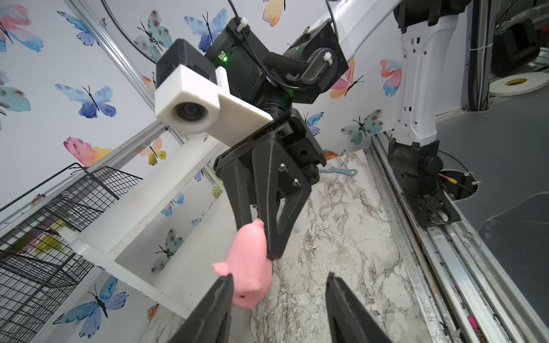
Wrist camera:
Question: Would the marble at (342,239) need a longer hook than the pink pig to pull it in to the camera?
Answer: yes

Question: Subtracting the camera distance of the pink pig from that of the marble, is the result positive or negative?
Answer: positive

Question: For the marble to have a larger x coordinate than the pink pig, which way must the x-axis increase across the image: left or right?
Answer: right

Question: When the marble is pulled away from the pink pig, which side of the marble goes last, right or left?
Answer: left

